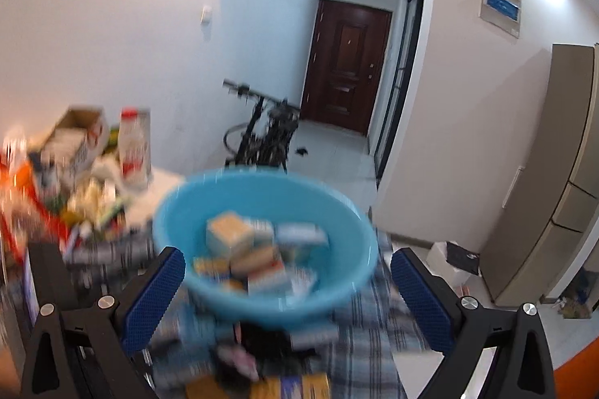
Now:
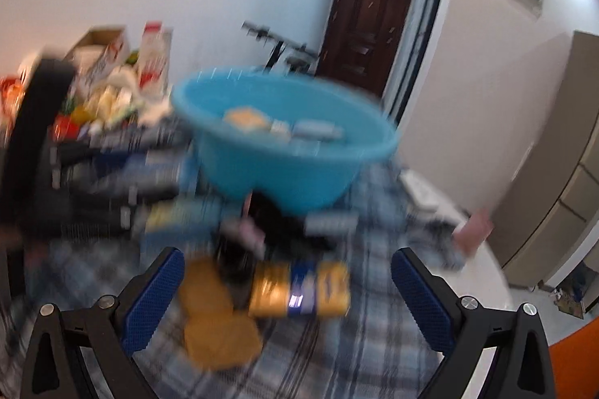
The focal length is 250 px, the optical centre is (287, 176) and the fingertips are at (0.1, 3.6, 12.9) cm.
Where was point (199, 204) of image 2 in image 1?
[196, 325]
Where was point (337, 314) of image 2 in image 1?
out of view
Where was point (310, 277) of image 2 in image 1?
[297, 390]
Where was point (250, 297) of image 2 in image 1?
out of view
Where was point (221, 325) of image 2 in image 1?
out of view
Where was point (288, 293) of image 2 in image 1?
out of view
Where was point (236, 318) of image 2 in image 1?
out of view
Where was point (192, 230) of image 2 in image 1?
[193, 351]
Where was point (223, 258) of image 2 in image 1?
[223, 374]
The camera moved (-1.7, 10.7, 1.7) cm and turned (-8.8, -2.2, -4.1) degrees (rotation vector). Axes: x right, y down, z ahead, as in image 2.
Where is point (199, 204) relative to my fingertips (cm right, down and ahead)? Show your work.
Same point in image 1: (196, 325)
Lens distortion: too large to triangulate
Estimated depth ≈ 28.0 cm
Right of the camera ≈ -10.4 cm
Down from the camera ≈ 3.2 cm
Offset = (right, down, depth) - fingertips = (-10.4, 3.2, 28.0) - (0.1, 3.6, 12.9) = (-10.5, -0.4, 15.1) cm
Between the fingers? no
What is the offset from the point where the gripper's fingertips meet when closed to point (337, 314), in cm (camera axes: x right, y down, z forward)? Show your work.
Same point in image 1: out of view, so can't triangulate
Estimated depth ≈ 18.9 cm
Right of the camera ≈ 4.3 cm
Down from the camera ≈ 11.9 cm
Offset = (right, down, depth) - fingertips = (4.3, 11.9, 18.9) - (0.1, 3.6, 12.9) = (4.2, 8.3, 6.0) cm
Between the fingers? no
